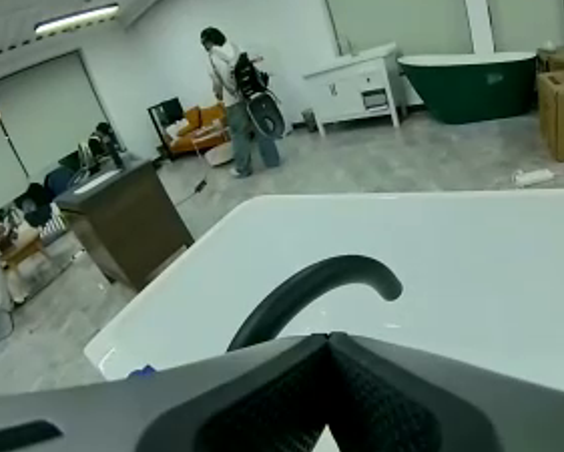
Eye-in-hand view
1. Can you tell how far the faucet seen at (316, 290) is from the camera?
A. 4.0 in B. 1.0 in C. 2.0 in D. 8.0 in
D
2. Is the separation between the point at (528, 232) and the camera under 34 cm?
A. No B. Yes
A
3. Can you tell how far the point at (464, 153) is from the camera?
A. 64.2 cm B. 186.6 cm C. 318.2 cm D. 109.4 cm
B
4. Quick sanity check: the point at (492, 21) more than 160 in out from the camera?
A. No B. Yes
A
